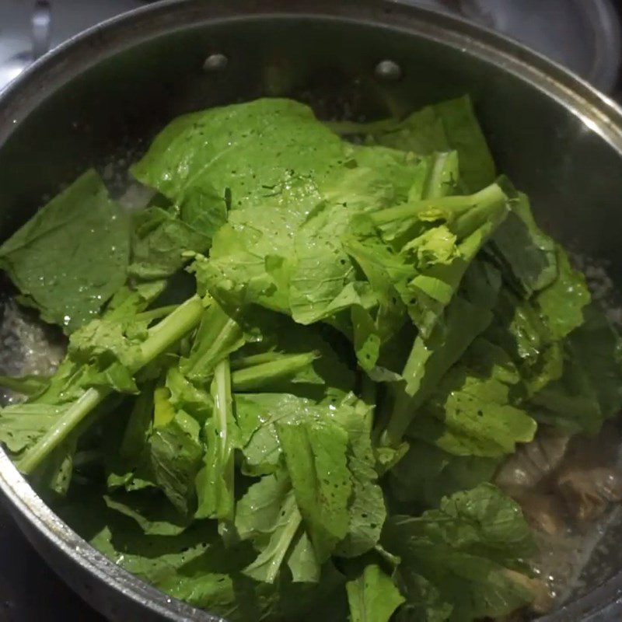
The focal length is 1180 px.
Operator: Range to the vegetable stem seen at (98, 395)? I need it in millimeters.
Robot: 457 mm
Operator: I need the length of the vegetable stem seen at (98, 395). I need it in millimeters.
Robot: 95 mm
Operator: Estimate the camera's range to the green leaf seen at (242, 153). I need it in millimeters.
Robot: 522 mm
